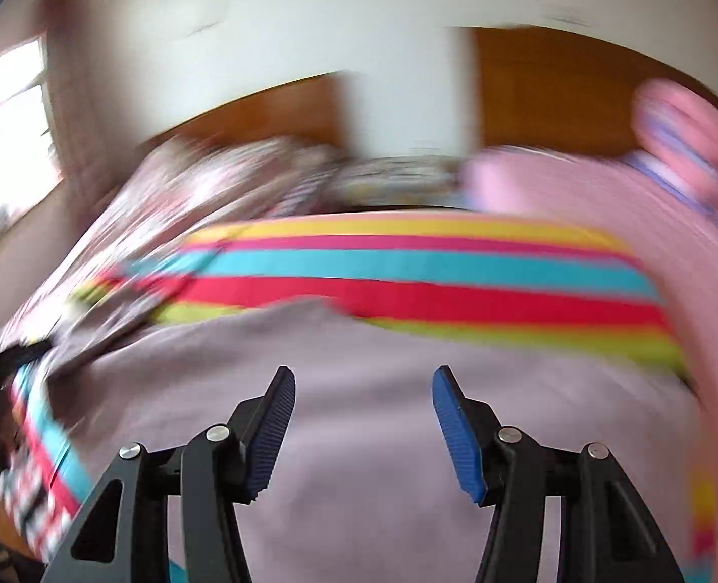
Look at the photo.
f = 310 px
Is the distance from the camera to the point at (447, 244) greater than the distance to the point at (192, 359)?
yes

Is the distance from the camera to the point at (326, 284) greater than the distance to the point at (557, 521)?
yes

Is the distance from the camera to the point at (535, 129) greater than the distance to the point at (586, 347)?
yes

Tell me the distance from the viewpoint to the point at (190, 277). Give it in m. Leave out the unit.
0.465

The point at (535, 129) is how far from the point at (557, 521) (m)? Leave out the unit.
1.417

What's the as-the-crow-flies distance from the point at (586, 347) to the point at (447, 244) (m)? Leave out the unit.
0.229

